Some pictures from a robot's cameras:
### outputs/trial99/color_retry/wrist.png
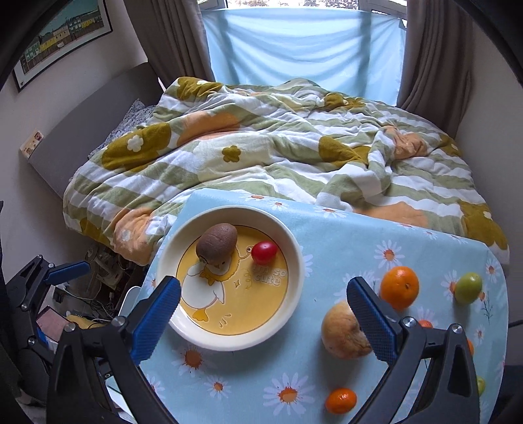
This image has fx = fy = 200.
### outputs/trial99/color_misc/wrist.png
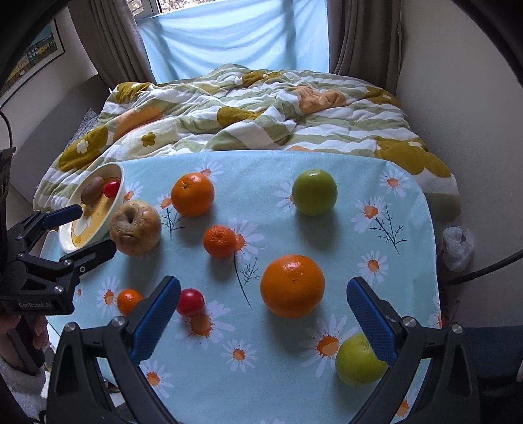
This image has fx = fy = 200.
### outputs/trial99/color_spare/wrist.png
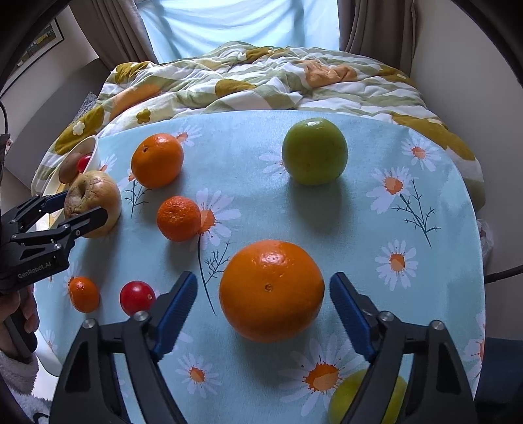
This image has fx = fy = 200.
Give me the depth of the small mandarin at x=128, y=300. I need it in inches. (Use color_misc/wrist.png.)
7.0 inches.
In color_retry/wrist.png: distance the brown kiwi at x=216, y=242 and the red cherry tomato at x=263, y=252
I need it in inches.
2.5 inches.
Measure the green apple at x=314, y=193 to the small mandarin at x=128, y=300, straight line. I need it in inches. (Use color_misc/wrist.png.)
9.5 inches.
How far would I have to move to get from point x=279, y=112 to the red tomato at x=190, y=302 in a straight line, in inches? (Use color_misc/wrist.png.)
24.7 inches.
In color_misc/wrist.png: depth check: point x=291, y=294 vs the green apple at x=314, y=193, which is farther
The green apple at x=314, y=193.
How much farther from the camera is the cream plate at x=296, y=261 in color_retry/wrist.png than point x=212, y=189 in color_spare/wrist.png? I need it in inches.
2.5 inches.
